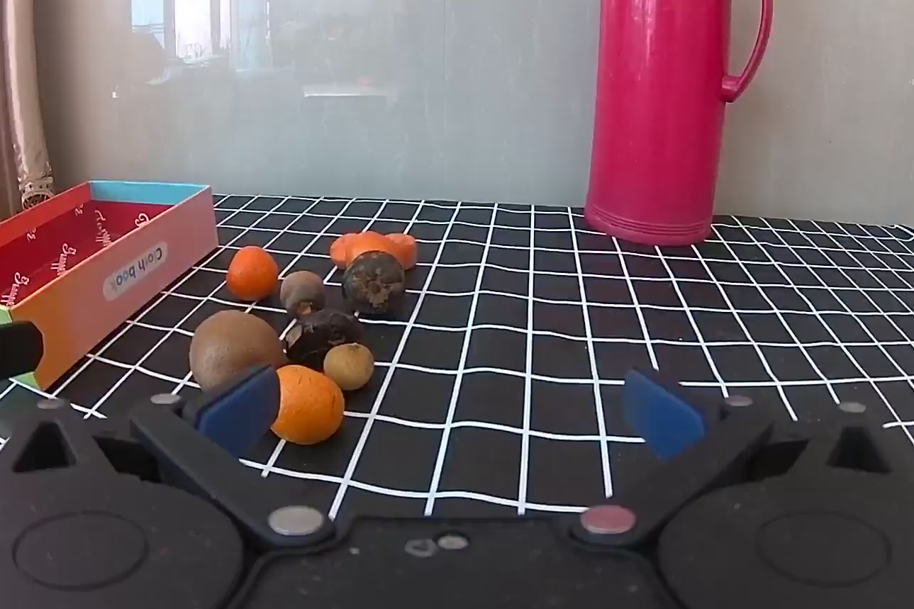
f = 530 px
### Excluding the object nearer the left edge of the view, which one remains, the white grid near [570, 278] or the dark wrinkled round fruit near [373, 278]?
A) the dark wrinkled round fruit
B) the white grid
B)

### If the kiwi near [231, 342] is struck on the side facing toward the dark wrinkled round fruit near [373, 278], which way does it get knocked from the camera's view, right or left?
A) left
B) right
A)

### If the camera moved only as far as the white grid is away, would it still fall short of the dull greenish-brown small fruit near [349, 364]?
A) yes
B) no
B)

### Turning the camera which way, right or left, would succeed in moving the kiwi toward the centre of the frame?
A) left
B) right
A)

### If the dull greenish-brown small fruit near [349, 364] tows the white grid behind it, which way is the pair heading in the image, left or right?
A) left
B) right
A)

